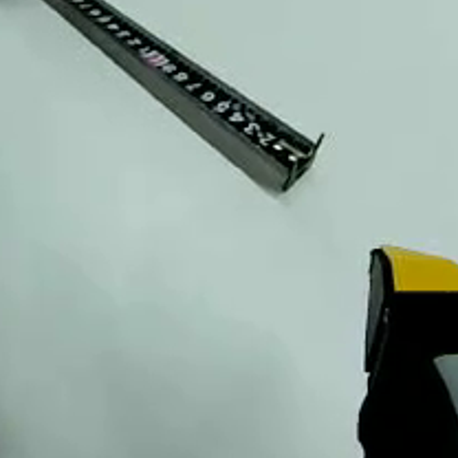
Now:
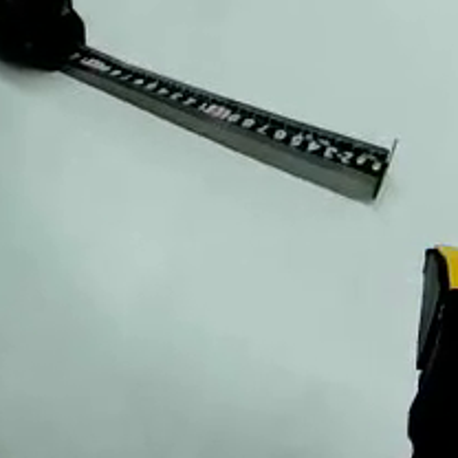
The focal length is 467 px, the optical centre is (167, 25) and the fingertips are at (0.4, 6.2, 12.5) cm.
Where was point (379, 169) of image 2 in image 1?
[296, 160]
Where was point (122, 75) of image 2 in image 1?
[83, 3]
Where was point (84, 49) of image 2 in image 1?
out of view
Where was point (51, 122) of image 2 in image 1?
[8, 37]
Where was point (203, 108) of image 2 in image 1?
[144, 52]
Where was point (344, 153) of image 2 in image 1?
[266, 133]
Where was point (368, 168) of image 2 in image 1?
[283, 156]
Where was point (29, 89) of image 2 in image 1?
out of view
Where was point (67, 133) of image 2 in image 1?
[18, 51]
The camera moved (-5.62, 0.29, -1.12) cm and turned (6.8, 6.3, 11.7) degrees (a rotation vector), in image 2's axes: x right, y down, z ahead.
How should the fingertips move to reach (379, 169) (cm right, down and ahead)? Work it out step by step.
Match in image 1: (296, 160)
Lens distortion: too large to triangulate
Depth by eye ≈ 21.1 cm
Right of the camera ≈ 10.7 cm
Down from the camera ≈ 7.3 cm
Offset = (right, down, depth) - fingertips = (10.7, 7.3, 21.1) - (0.4, 6.2, 12.5) = (10.3, 1.1, 8.6) cm
Between the fingers? no
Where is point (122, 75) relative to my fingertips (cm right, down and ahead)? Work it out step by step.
Match in image 1: (83, 3)
Lens distortion: small
With the camera's turn undone = (83, 3) rotated by (-6.8, -6.3, -11.7) degrees = (31, 82)
Shift in x = 31 - 122 = -91 px
Pixels from centre = 31 - 167 = -136 px
Depth = (focal length · move right - pixels from centre · move ahead) / shift = (467 · (-5.62) - (-136) · (-1.12)) / (-91) = (-2624.54 - 152.32) / (-91) = -2776.86 / (-91) = 30.5 cm
Right of the camera = (x - centre x) · depth / focal length = (122 - 167) · 30.5 / 467 = -2.9 cm
Down from the camera = (y - centre y) · depth / focal length = (75 - 25) · 30.5 / 467 = 3.3 cm
Offset = (right, down, depth) - fingertips = (-2.9, 3.3, 30.5) - (0.4, 6.2, 12.5) = (-3.3, -2.9, 18.0) cm
Between the fingers? no
